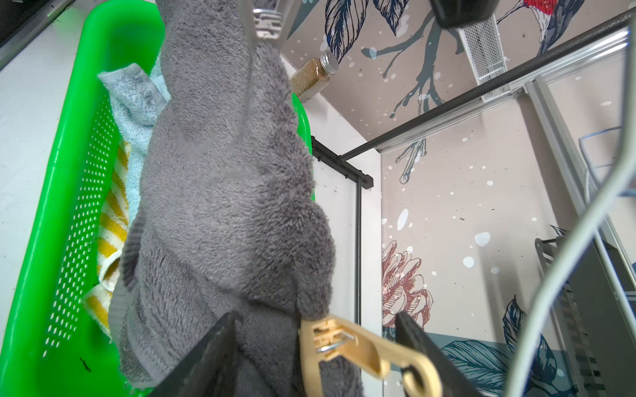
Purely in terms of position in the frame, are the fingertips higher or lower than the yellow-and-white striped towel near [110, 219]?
The fingertips are lower in the frame.

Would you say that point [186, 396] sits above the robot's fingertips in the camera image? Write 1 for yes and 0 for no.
0.

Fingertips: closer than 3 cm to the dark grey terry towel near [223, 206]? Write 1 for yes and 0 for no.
0

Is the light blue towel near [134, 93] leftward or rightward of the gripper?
Left for the light blue towel near [134, 93].

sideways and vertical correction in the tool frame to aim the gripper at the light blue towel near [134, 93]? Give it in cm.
To center the light blue towel near [134, 93] on the tool axis, the gripper moves 15.8 cm to the left and 7.6 cm up.

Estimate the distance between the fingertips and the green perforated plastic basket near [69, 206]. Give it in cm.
The green perforated plastic basket near [69, 206] is 20.1 cm away.

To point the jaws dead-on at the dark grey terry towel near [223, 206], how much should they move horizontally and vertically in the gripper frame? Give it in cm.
Aligning the claw with the dark grey terry towel near [223, 206] in the tool frame takes 4.5 cm to the left and 3.6 cm up.

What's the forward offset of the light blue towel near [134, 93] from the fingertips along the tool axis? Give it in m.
Something like 0.144 m.

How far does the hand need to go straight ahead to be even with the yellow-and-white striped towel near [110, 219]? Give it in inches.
4.9 in in the pointing direction.

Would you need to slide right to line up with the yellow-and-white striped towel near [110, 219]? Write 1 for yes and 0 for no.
0

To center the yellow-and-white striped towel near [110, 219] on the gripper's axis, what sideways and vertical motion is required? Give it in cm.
The in-plane displacement from the gripper axis to the yellow-and-white striped towel near [110, 219] amounts to 20.7 cm to the left and 3.1 cm down.

